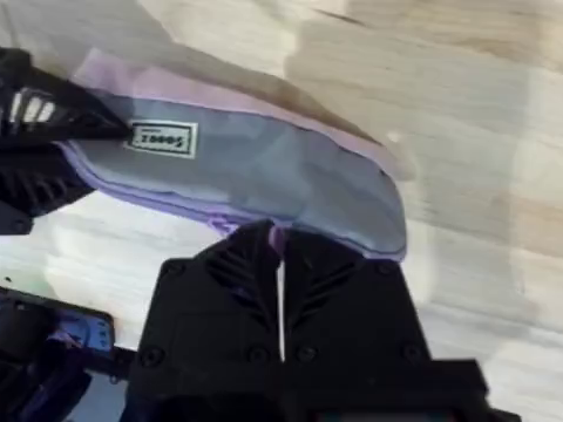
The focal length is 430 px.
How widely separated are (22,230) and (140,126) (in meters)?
0.08

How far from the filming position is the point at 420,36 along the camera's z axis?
25.5 cm

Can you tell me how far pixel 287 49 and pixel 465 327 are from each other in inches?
12.49

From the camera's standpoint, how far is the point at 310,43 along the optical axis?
0.27m

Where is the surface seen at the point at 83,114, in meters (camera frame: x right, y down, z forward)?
(-0.101, -0.049, 0.218)

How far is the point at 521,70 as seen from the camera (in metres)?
0.26

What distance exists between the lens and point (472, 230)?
344 millimetres

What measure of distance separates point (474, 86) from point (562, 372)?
13.63 inches

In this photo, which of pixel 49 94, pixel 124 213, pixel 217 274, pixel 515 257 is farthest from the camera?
pixel 124 213

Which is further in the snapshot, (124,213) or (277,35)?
(124,213)

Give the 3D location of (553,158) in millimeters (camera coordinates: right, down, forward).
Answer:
(185, -36, 293)

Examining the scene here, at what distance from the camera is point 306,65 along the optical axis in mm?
276

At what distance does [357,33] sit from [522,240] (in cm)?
21.3

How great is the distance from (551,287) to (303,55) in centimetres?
29.1

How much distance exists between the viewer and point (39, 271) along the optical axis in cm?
46.4

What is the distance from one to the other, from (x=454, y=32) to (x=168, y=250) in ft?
0.99

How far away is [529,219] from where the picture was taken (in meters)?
0.33

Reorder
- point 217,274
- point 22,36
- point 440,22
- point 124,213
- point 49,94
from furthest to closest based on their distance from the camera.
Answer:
point 124,213 > point 22,36 > point 440,22 > point 49,94 > point 217,274

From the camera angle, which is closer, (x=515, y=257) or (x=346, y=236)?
(x=346, y=236)

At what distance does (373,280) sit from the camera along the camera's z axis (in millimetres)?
165

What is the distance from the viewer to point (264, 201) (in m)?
0.23

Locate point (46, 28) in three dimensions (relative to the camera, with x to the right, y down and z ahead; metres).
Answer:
(-0.158, -0.123, 0.284)

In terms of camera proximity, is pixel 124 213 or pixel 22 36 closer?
pixel 22 36
